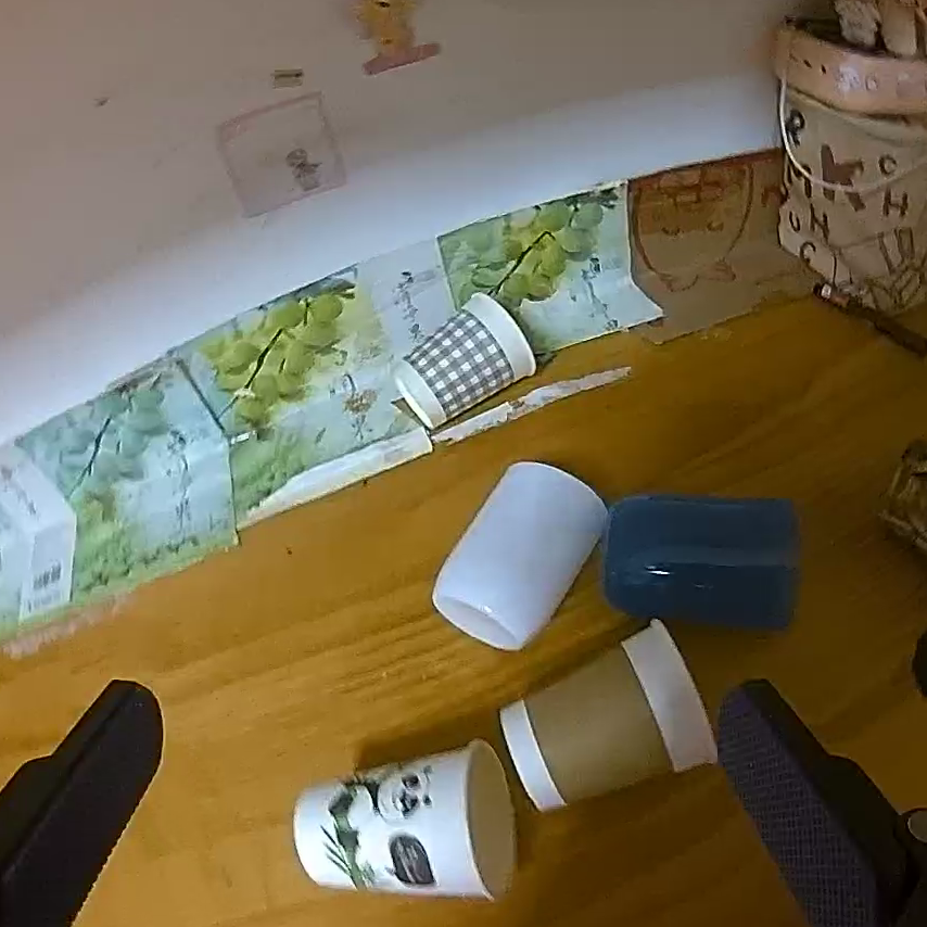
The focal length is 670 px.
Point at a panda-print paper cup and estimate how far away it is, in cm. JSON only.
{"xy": [428, 824], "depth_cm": 23.9}
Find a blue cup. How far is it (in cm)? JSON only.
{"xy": [681, 559], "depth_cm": 30.3}
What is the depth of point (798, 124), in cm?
40.7
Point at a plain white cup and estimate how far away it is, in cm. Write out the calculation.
Pixel: (536, 525)
Edges: (470, 523), (570, 586)
Size in the image = sqrt((570 - 470)^2 + (586 - 523)^2) = 118 px
Physical size ≈ 6.1 cm
Distance = focal length * physical size / size in the image = 670 * 6.1 / 118 = 34.6 cm
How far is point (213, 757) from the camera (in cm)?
35.0
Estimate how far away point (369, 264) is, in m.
0.453
